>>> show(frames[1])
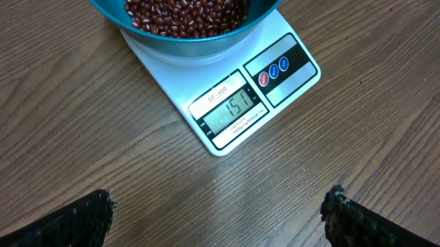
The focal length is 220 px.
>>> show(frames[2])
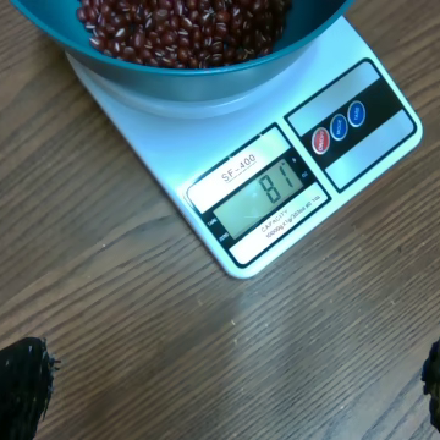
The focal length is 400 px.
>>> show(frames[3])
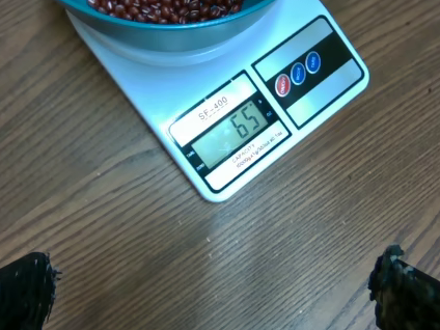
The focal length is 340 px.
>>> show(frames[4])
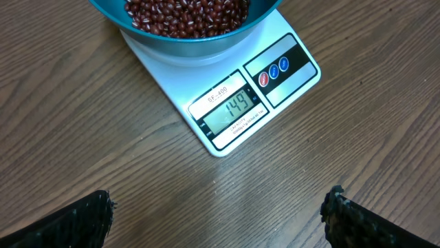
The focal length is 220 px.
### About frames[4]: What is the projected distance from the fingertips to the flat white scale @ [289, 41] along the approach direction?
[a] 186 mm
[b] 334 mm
[a]

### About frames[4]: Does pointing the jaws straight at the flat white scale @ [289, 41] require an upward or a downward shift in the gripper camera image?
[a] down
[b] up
[b]

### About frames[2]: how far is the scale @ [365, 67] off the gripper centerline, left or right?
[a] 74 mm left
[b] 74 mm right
[b]

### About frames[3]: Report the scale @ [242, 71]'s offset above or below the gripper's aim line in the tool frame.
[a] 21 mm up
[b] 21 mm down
[a]

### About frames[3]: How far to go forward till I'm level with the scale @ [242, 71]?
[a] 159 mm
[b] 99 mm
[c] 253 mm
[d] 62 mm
[a]

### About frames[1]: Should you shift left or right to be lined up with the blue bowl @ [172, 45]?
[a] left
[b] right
[a]

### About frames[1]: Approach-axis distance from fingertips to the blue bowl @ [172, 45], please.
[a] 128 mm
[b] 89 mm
[b]

